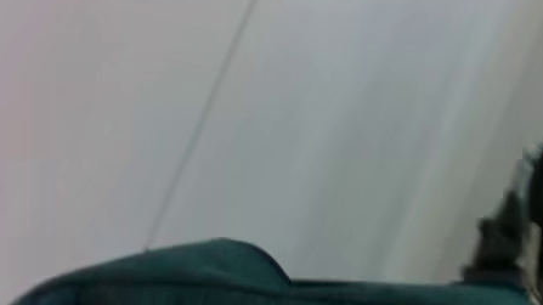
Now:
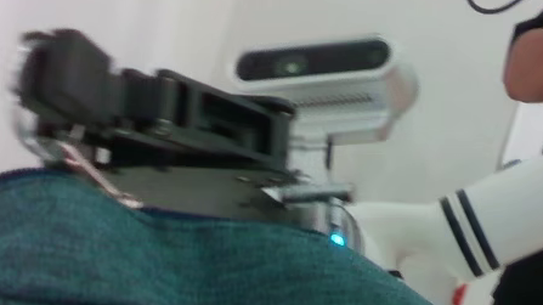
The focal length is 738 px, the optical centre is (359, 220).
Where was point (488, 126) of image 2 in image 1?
out of view
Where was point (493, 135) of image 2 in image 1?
out of view
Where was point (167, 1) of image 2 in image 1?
[443, 136]
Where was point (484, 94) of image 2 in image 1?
out of view
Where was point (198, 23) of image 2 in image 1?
[465, 155]
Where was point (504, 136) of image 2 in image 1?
out of view
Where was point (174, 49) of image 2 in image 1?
[442, 178]
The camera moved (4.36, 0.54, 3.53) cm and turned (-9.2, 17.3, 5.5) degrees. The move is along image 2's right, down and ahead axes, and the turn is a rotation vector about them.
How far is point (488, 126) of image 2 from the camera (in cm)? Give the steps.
In image 1: out of view, so can't triangulate
Depth ≈ 158.6 cm
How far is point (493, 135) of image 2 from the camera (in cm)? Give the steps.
In image 1: out of view, so can't triangulate
Depth ≈ 158.9 cm
